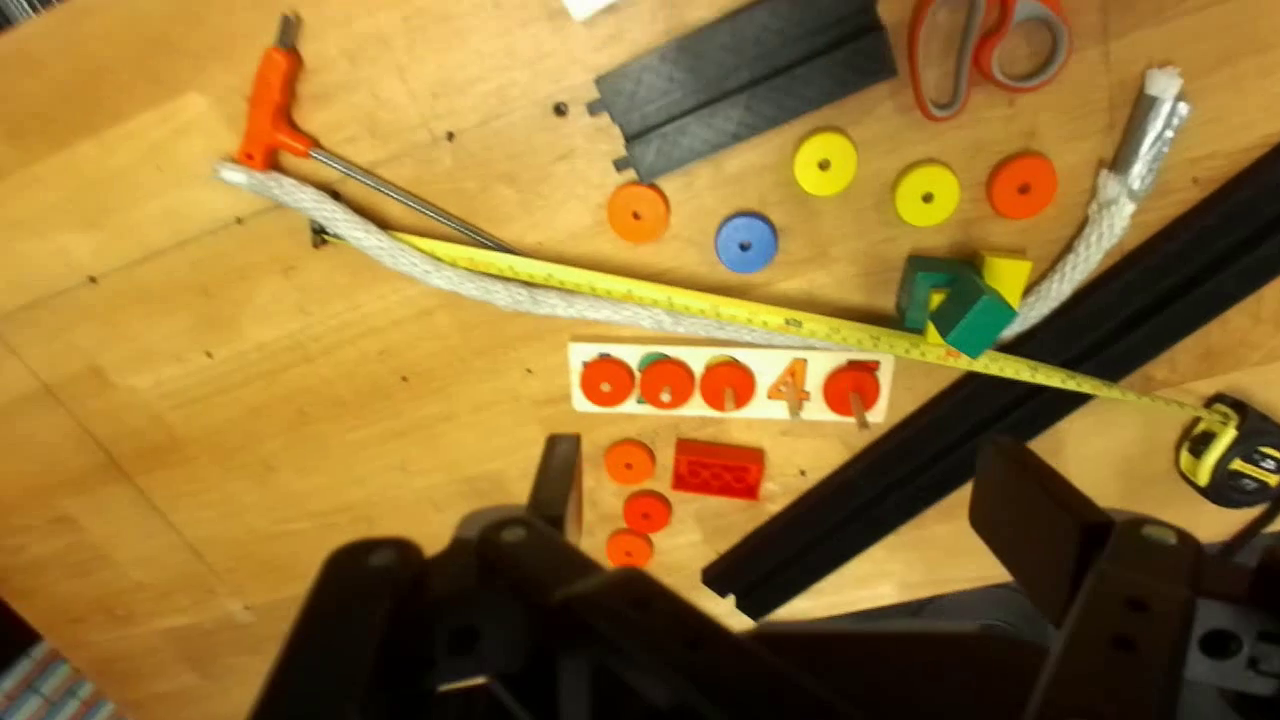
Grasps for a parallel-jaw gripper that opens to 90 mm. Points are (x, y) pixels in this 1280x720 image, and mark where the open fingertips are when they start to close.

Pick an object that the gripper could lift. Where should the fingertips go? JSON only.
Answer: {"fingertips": [[662, 464], [772, 468]]}

